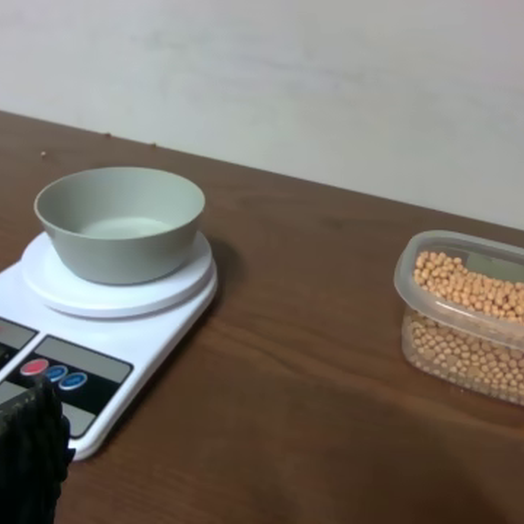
Question: Estimate the left/right move needed to align the gripper with the bowl at column 118, row 213. (Unit: millimetres) A rough figure will do. Positive means right.
Answer: -146

Question: Which side of the fingers is the white scale at column 64, row 328 on, and how far over in millimetres? A rough figure will do. Count right as positive.
Answer: -151

Question: What is the depth gap between the gripper fingertips and the bowl at column 118, row 213, along the approach direction only in millimetres? A rough figure will do.
Answer: 301

Question: Report the distance the white scale at column 64, row 328 lies ahead of the fingertips along the gripper's heading. (Unit: millimetres) A rough figure will do.
Answer: 191

